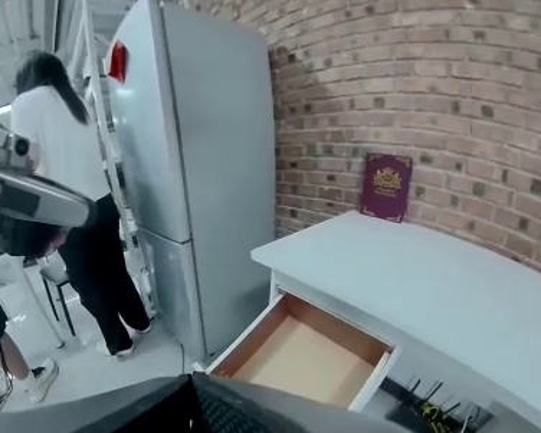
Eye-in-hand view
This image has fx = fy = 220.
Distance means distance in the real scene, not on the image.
Measure the straight-line distance from the spot at (41,381) to the spot at (235,153). Reply in plain English. They're about 141.2 cm apart.
Q: distance between the spot at (97,289) and the tall grey fridge near (196,170)? Reply in plain English. (Use "NOT_FOUND" if it's out of view.) It comes to 66.4 cm.
